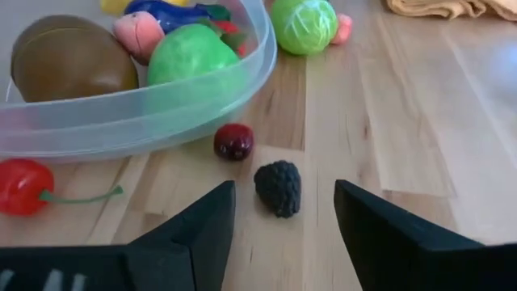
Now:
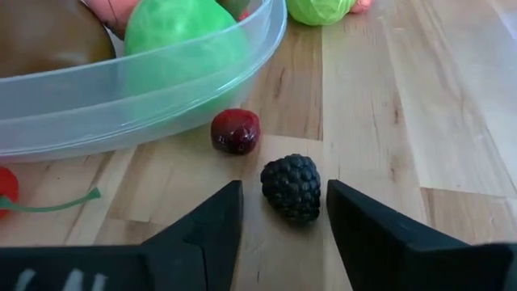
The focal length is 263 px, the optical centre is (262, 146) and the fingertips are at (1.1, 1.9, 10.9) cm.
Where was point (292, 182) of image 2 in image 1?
[279, 182]
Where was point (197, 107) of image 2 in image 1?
[206, 122]
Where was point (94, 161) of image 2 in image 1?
[115, 164]
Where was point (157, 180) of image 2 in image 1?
[168, 181]
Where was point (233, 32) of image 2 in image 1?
[236, 68]
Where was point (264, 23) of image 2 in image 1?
[259, 58]
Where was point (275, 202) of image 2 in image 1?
[265, 198]
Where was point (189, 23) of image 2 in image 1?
[203, 59]
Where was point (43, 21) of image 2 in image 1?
[86, 52]
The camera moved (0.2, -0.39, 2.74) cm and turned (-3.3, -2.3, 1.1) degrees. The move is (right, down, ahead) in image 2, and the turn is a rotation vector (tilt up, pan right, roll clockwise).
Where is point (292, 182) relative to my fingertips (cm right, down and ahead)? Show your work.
Same point in image 1: (279, 182)
Lens distortion: small, but the shift is too small to rely on once the turn is undone
Depth by eye ≈ 9.9 cm
Right of the camera = (x - centre x) × depth / focal length = (292 - 262) × 9.9 / 263 = 1.1 cm
Down from the camera = (y - centre y) × depth / focal length = (182 - 146) × 9.9 / 263 = 1.4 cm
Offset = (right, down, depth) - fingertips = (1.1, 1.4, 9.9) - (1.1, 1.9, 10.9) = (0.0, -0.5, -1.0) cm
Between the fingers? yes
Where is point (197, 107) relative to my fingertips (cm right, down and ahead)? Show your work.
Same point in image 1: (206, 122)
Lens distortion: small
Corrected for the turn = (206, 122) rotated by (3.3, 2.3, -1.1) degrees = (216, 108)
Disparity in x = 216 - 197 = 19 px
Pixels from centre = 216 - 262 = -46 px
Depth = (focal length × move right - pixels from centre × move ahead) / disparity = (263 × 0.2 - (-46) × 2.74) / 19 = (52.6 - (-126.04)) / 19 = 178.64 / 19 = 9.4 cm
Right of the camera = (x - centre x) × depth / focal length = (197 - 262) × 9.4 / 263 = -2.3 cm
Down from the camera = (y - centre y) × depth / focal length = (107 - 146) × 9.4 / 263 = -1.4 cm
Offset = (right, down, depth) - fingertips = (-2.3, -1.4, 9.4) - (1.1, 1.9, 10.9) = (-3.4, -3.3, -1.5) cm
Between the fingers? no
